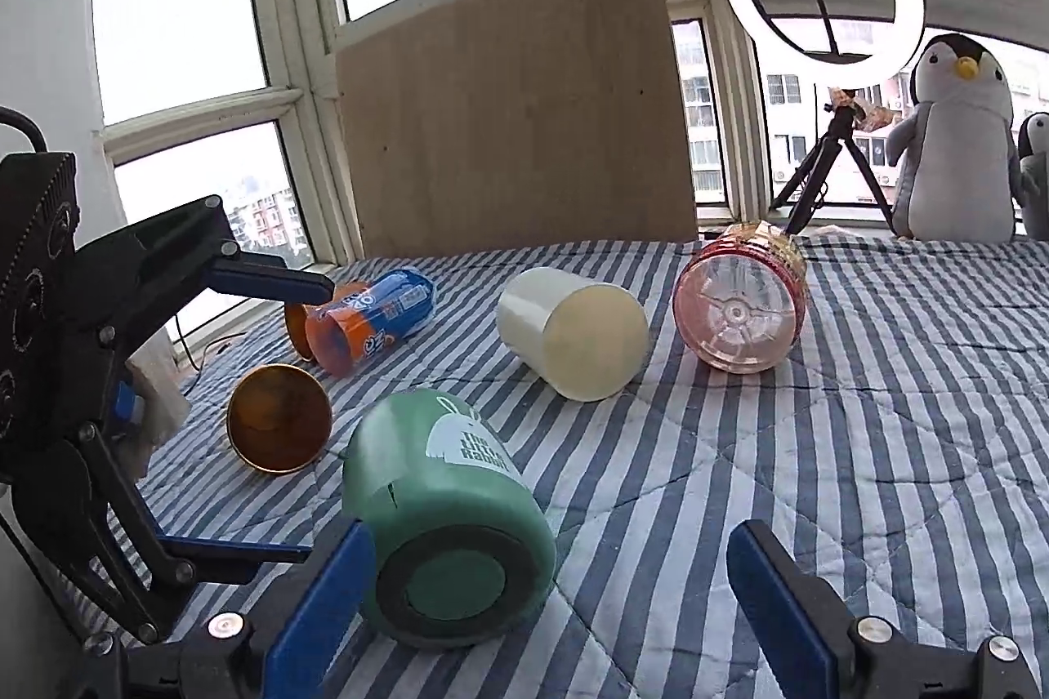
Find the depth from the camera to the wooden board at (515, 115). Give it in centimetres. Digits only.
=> 60.8
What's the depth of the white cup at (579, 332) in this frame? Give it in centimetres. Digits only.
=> 29.0
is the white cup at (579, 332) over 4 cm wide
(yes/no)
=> Yes
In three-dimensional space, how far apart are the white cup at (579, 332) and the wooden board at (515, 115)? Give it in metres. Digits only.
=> 0.464
